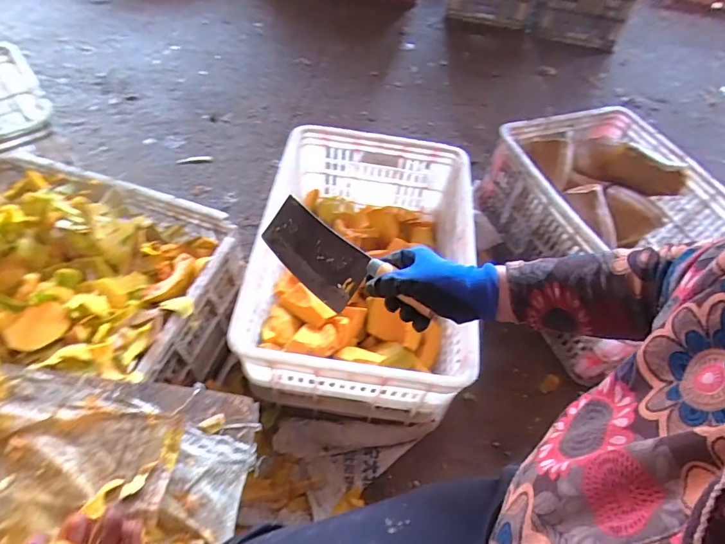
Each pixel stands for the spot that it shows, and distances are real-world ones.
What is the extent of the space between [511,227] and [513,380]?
332mm

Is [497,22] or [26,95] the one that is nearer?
[26,95]

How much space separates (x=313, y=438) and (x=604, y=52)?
69.59 inches

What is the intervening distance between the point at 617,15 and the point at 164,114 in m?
1.623

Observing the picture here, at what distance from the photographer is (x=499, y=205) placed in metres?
1.003

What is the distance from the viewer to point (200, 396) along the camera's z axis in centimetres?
54.5

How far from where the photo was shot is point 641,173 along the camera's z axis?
899 mm

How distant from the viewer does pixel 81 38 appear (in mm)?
1523

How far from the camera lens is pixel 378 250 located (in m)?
0.904

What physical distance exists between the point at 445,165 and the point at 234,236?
472 mm

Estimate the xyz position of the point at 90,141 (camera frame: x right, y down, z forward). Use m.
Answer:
(-0.784, -0.377, 1.252)

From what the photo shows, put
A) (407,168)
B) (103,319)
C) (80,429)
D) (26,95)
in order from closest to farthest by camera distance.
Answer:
(80,429)
(103,319)
(407,168)
(26,95)

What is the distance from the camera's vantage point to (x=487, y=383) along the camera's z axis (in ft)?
2.967

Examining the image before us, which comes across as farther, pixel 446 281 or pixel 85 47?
pixel 85 47

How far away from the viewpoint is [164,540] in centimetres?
45.4

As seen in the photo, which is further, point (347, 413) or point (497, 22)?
point (497, 22)

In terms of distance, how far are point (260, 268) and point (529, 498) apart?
0.537 metres

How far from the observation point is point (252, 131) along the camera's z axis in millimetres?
1358

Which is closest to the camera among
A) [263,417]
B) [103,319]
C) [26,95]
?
[103,319]

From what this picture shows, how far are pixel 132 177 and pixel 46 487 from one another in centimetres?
90.3

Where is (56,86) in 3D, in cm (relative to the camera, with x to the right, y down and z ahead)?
(-97.2, -58.9, 138.0)

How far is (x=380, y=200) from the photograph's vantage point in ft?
3.402

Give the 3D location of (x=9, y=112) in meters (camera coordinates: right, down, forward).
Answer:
(-0.870, -0.392, 1.070)
